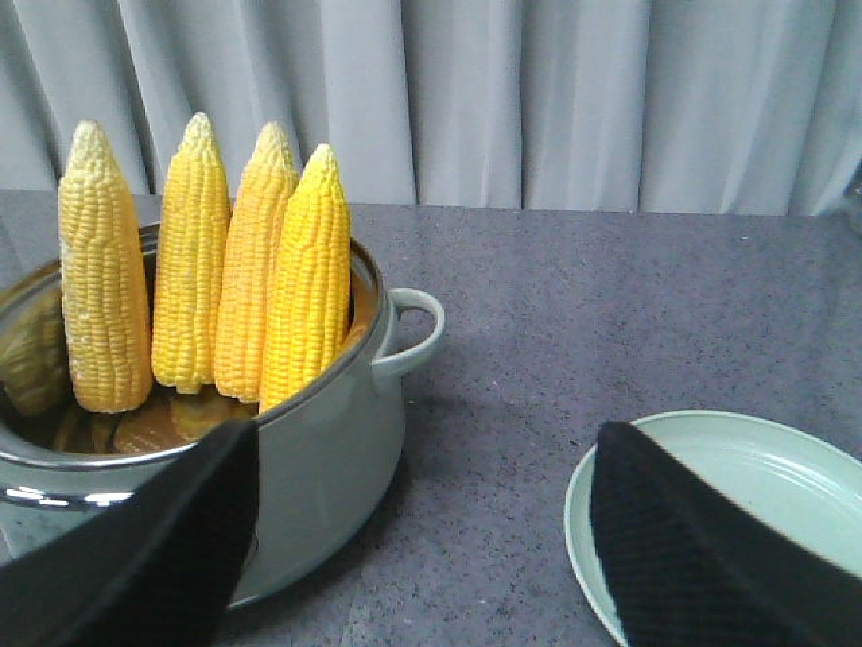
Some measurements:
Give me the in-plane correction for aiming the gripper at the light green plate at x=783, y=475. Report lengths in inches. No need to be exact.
right by 9, then down by 7
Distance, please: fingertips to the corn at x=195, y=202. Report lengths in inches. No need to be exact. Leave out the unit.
14
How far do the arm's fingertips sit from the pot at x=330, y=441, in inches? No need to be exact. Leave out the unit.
9
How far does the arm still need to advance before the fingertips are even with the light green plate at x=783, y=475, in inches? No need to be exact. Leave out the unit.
10
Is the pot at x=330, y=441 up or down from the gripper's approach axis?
down
